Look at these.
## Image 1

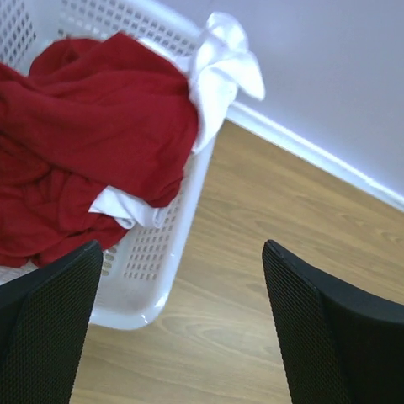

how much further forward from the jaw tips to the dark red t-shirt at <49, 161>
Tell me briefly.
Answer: It's 151 mm.
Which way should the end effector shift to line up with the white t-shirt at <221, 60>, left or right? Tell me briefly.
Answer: Hmm, right.
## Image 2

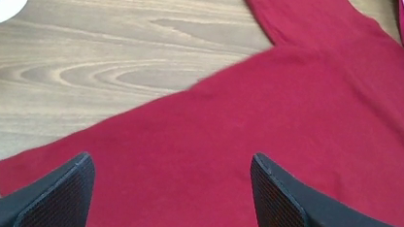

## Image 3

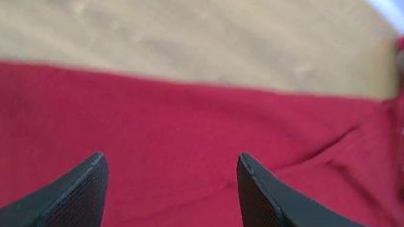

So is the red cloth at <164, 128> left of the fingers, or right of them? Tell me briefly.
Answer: My answer: left.
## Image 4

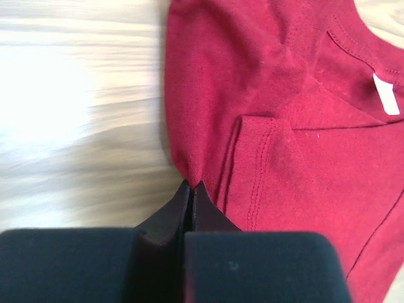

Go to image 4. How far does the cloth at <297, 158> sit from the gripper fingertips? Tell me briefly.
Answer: Around 75 mm, I'd say.
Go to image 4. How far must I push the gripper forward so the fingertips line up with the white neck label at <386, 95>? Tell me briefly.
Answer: Roughly 70 mm.
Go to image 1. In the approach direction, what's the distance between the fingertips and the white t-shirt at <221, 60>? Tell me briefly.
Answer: 278 mm ahead.
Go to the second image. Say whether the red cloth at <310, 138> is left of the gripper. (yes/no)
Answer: no
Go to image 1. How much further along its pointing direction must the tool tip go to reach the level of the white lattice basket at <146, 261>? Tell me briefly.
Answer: Something like 96 mm.
